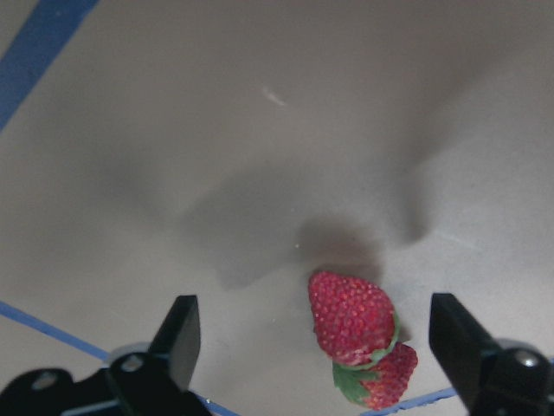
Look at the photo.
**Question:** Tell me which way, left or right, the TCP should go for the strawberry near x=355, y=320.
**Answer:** right

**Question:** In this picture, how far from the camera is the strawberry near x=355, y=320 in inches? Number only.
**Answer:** 6

